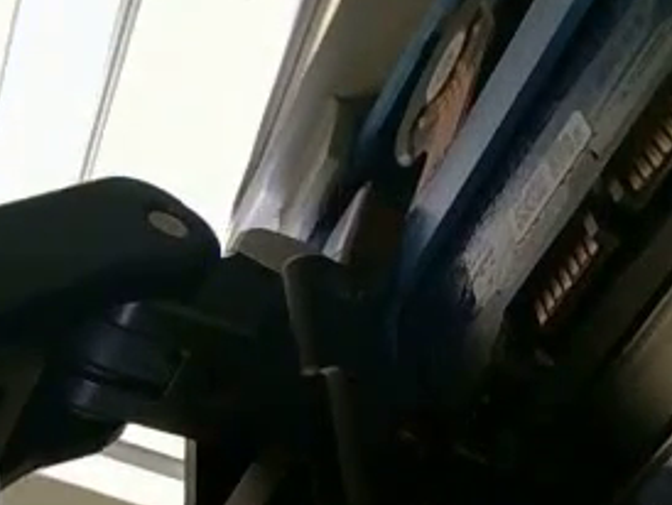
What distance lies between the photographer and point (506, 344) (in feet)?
0.36

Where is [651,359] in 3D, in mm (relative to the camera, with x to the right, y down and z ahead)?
(33, 11, 100)

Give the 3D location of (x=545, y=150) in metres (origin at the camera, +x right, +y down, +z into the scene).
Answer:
(0.025, -0.012, 0.116)

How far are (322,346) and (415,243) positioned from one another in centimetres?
3.2

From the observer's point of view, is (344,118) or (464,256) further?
(344,118)

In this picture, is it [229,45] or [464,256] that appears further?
[229,45]

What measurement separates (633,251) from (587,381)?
0.01m

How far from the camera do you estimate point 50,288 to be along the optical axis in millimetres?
95

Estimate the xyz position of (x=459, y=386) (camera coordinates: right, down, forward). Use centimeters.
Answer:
(1.5, 1.6, 11.2)

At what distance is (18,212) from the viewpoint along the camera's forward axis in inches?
4.04

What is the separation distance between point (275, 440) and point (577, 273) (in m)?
0.04

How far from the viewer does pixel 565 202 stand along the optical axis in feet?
0.35

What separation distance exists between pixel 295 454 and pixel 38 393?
0.03 metres

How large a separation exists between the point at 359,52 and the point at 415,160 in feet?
0.22

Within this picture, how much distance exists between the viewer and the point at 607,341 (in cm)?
10.2

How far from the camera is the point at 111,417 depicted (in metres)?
0.10

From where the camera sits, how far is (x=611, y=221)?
0.337ft

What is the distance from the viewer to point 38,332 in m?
0.09

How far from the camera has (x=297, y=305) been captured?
0.12 metres

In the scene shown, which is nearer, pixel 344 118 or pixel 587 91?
pixel 587 91
